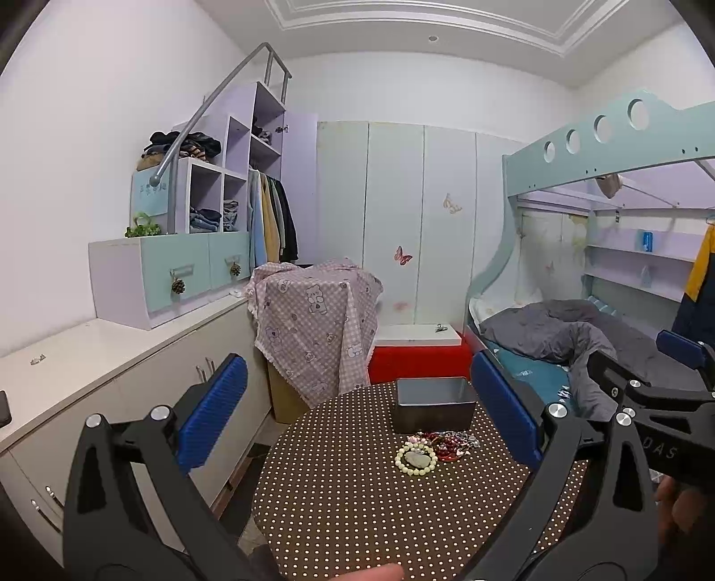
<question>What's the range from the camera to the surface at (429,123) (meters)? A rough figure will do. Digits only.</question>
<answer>1.73</answer>
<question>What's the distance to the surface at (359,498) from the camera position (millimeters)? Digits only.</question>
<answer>284</answer>
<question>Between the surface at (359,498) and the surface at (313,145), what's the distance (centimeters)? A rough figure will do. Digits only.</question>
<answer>189</answer>
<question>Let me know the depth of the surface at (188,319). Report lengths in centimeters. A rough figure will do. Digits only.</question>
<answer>81</answer>
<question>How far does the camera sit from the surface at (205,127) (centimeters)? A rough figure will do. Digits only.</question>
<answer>101</answer>
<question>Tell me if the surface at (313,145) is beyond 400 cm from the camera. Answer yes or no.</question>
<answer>No</answer>
